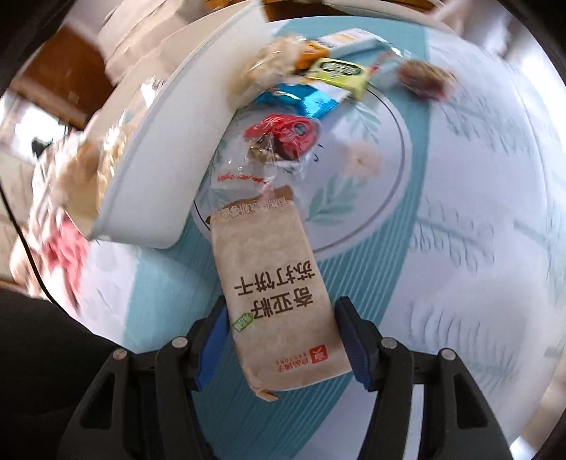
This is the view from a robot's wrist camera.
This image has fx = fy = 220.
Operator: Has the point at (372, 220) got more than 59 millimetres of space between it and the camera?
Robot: yes
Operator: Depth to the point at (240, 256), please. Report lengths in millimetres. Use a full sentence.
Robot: The point at (240, 256) lies at roughly 121 millimetres from the camera.
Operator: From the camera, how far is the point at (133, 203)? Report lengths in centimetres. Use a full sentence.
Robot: The distance between the lens and the point at (133, 203) is 12.1 centimetres.
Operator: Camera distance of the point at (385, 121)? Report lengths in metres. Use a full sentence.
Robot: Relative to the camera, the point at (385, 121) sits at a depth of 0.145 metres.
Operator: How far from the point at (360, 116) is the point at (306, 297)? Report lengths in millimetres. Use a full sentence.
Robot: The straight-line distance between the point at (306, 297) and the point at (360, 116) is 152 millimetres.
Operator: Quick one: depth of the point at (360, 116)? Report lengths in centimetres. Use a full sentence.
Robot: In camera coordinates, the point at (360, 116) has a depth of 15.3 centimetres.
